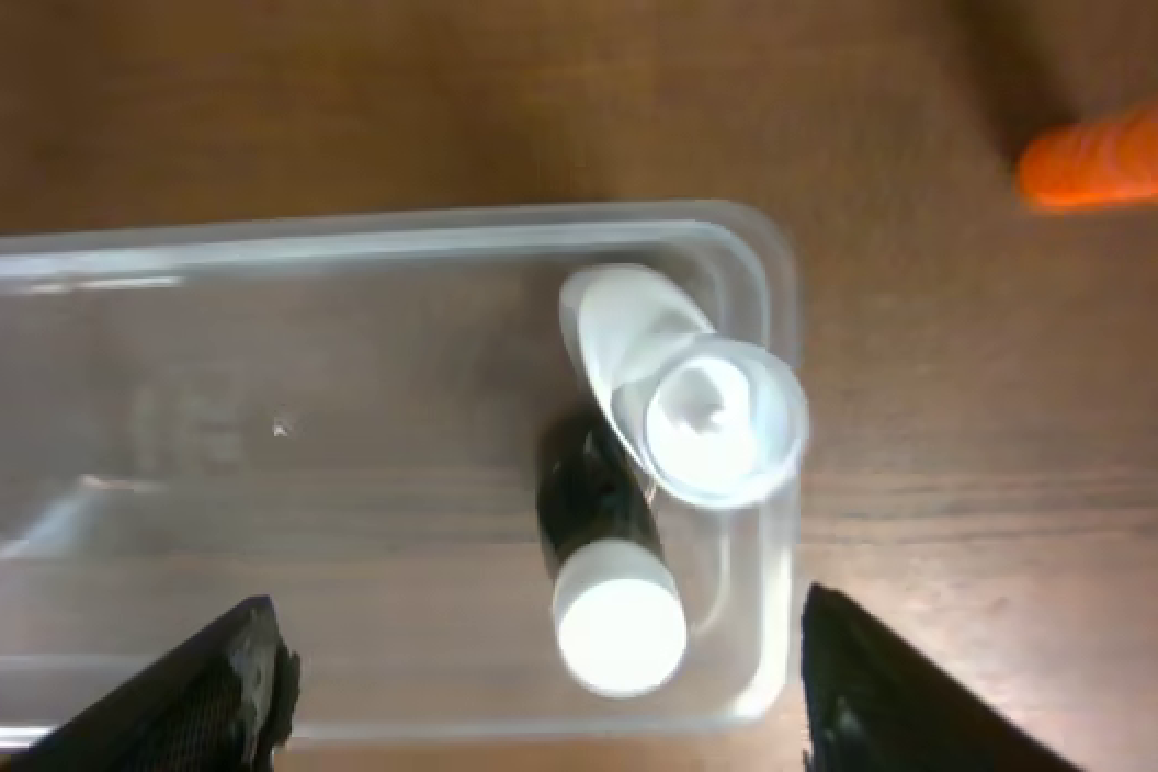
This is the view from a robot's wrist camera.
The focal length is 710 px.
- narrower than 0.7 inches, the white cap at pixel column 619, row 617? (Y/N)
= N.
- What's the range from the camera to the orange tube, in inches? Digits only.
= 7.8
